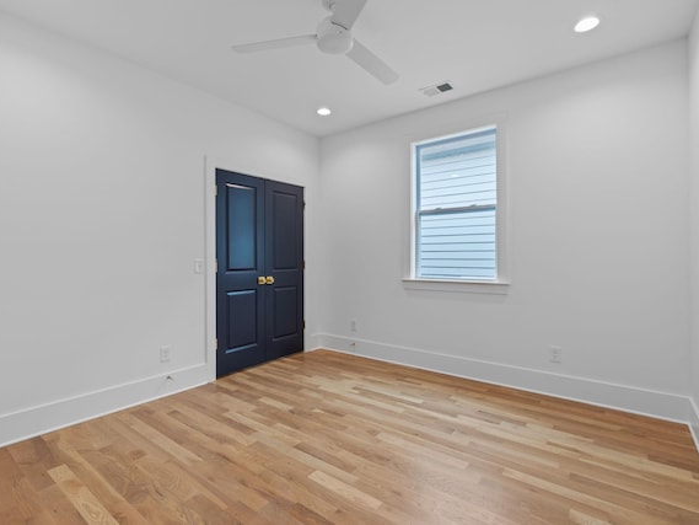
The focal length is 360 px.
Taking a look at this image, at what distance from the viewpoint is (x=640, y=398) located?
2772 millimetres

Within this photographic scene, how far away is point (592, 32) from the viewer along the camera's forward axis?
2.57 metres

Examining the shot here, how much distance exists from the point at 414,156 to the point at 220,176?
2.08 metres

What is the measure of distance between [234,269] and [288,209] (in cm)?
104

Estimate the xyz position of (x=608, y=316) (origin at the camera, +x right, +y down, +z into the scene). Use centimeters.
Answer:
(207, 43, 291)

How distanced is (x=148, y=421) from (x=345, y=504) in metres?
1.72

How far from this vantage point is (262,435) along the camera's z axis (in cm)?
241

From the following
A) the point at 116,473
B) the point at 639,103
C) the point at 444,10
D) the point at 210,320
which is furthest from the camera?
the point at 210,320

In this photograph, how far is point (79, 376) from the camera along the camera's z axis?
8.70 feet

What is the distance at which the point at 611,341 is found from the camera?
290 centimetres

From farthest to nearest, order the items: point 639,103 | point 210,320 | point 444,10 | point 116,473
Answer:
point 210,320, point 639,103, point 444,10, point 116,473

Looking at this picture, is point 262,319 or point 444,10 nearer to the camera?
point 444,10

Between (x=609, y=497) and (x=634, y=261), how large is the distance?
179cm

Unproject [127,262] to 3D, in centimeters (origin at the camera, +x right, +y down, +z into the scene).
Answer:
(-181, 0, 292)

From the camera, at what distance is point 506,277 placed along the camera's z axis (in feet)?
11.1

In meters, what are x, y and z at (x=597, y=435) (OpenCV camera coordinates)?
(1.65, 1.15, 2.43)

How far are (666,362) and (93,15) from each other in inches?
185

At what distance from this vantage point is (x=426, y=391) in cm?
323

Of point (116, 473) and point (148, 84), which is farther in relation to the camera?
point (148, 84)

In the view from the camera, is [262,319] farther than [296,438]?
Yes

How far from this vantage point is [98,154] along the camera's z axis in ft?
9.07

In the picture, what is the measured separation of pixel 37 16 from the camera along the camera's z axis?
238cm

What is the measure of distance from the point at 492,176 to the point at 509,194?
0.97ft
